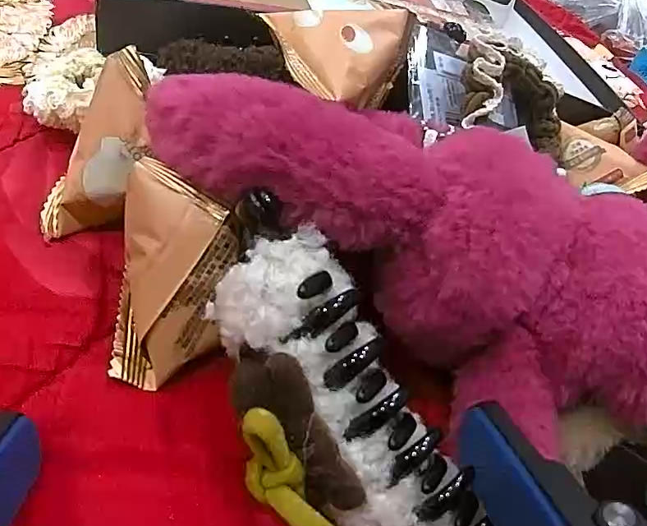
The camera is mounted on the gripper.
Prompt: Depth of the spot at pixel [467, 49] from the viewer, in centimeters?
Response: 18.0cm.

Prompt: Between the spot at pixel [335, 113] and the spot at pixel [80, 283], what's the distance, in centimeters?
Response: 8.4cm.

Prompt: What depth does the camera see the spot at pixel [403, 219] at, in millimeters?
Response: 109mm.

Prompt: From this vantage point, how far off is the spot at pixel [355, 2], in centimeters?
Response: 32.7cm.

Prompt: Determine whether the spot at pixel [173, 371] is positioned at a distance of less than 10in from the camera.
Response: Yes.

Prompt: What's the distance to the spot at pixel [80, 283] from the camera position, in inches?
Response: 5.2in.

